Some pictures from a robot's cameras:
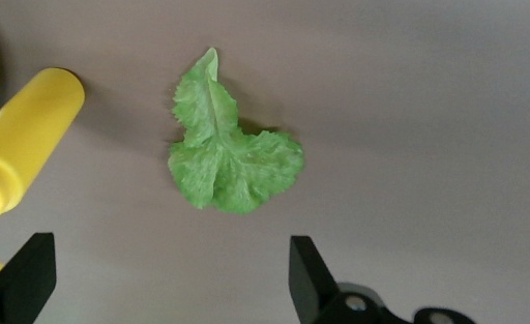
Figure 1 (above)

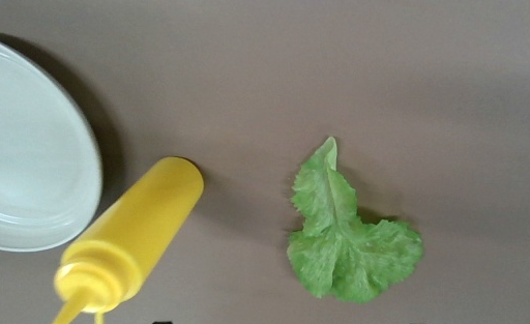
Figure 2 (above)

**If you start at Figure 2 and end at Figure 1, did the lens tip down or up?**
down

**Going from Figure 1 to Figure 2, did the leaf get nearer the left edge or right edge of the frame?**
right edge

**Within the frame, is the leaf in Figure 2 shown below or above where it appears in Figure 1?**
below

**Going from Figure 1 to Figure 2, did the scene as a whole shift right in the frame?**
yes

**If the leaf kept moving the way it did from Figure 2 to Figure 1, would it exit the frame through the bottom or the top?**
the top

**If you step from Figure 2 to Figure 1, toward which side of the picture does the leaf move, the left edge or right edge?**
left edge

